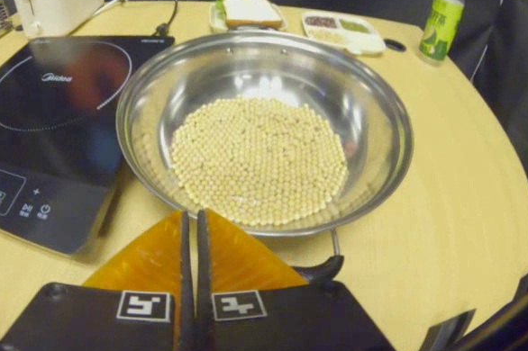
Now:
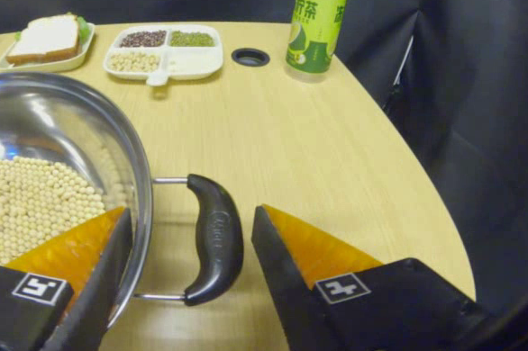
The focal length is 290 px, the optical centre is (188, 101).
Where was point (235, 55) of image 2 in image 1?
[384, 42]
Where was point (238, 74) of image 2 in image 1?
[391, 54]
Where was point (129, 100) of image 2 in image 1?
hidden
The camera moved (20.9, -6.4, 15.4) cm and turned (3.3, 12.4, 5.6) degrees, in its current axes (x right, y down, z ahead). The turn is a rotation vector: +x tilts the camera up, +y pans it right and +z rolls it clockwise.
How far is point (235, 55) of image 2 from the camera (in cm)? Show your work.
Same point in image 1: (384, 42)
Lens distortion: too large to triangulate
Estimated depth ≈ 41.0 cm
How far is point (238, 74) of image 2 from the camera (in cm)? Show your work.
Same point in image 1: (391, 54)
Lens distortion: too large to triangulate
Estimated depth ≈ 37.2 cm
